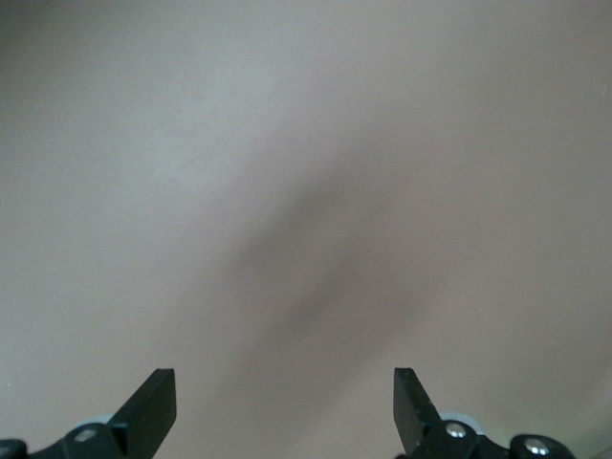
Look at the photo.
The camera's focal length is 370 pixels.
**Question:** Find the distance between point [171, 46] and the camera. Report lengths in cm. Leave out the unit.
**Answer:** 39.8

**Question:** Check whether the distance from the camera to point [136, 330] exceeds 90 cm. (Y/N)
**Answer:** N.

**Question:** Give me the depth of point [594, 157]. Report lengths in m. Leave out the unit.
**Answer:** 0.519

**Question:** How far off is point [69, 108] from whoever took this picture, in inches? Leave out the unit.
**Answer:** 15.4

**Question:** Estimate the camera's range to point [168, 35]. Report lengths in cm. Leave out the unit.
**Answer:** 39.5

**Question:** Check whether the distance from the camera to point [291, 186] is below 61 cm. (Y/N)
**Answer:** Y.

